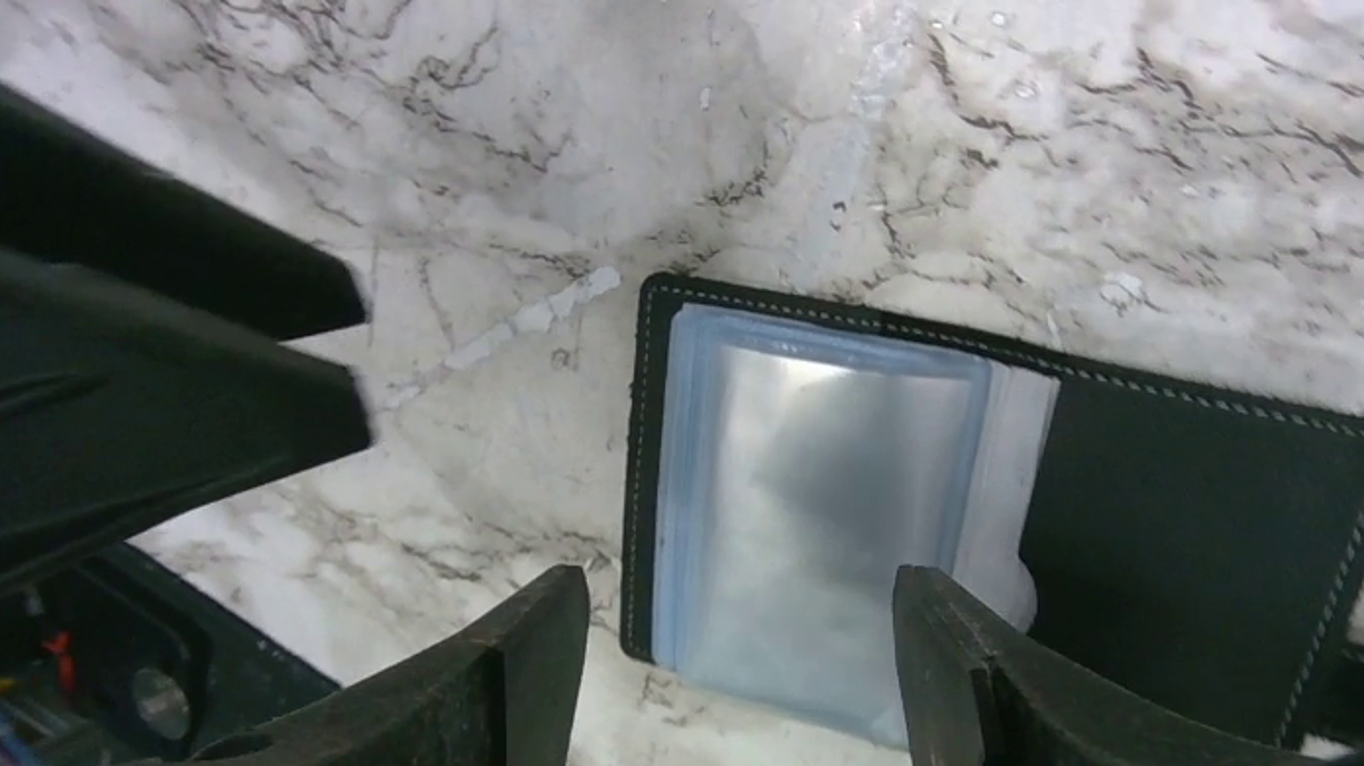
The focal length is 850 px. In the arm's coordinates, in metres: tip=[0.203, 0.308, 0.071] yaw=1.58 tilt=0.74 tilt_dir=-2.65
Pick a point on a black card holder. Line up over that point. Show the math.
Black card holder: pixel (1211, 501)
Spot straight below the gripper: (844, 502)
Error right in the picture: about 0.076 m
Error up in the picture: about 0.011 m
Picture right, in the arm's axes = (cos(yaw), sin(yaw)) = (cos(1.58), sin(1.58)) = (-0.009, 1.000)
Picture up, in the arm's axes = (-sin(yaw), cos(yaw)) = (-1.000, -0.009)
Move = error right * picture right + error up * picture up = 0.076 * (-0.009, 1.000) + 0.011 * (-1.000, -0.009) = (-0.012, 0.076) m
Goal = tip + move = (0.203, 0.308) + (-0.012, 0.076) = (0.191, 0.384) m
Distance to move = sqrt((-0.012)^2 + 0.076^2) = 0.077 m
Lined up before the move (within 0.02 m)? 0.077 >= 0.02, so no
